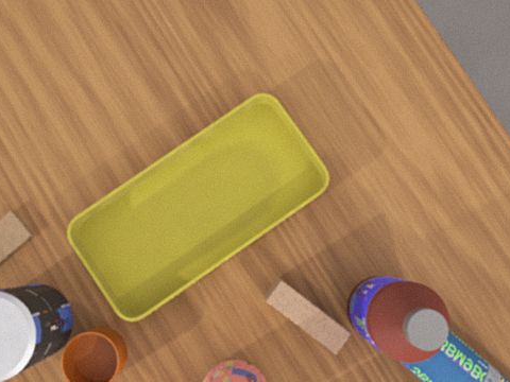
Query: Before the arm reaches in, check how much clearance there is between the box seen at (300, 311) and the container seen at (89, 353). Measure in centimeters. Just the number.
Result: 14.5
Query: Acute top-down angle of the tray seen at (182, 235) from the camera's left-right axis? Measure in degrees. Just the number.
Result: 35
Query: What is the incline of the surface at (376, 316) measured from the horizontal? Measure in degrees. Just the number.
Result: 59
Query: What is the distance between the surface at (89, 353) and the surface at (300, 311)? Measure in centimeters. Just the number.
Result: 21.4
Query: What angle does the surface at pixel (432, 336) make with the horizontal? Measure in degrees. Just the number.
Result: 0
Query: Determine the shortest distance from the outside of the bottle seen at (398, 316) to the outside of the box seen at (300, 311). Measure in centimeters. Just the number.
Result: 0.9
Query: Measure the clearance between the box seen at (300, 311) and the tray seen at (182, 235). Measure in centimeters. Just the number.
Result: 4.4
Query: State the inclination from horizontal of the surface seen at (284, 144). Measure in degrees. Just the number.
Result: 0
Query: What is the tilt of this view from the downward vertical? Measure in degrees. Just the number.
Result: 6
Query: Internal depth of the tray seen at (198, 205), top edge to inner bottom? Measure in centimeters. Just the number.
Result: 2.8
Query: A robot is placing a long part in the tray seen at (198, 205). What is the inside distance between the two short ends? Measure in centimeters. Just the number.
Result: 23.9
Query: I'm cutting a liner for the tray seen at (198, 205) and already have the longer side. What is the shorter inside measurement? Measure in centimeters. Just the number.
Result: 11.2
